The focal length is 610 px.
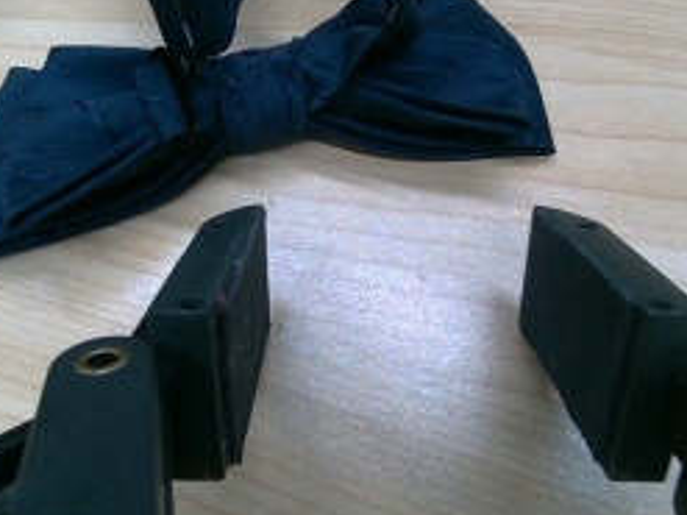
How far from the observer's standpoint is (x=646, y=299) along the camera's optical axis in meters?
0.068

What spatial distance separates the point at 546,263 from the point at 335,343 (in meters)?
0.041

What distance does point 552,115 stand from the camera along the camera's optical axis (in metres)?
0.134

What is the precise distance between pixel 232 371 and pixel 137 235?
5.9 cm

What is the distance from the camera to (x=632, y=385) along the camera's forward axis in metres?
0.070

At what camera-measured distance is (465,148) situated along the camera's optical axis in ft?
0.412

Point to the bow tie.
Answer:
[246, 109]

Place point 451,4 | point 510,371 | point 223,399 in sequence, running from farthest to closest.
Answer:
point 451,4, point 510,371, point 223,399

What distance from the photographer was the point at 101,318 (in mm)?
112

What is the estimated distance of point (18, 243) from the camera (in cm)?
11.6

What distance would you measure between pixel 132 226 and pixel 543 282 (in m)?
0.079

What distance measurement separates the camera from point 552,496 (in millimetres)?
99

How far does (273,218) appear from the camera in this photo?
0.122m

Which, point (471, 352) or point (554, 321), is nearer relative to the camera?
point (554, 321)

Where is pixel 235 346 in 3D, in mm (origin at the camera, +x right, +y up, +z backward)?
(-13, -11, -74)

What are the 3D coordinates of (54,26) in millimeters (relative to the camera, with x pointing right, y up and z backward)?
(-71, 57, -147)

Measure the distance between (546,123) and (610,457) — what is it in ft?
0.249
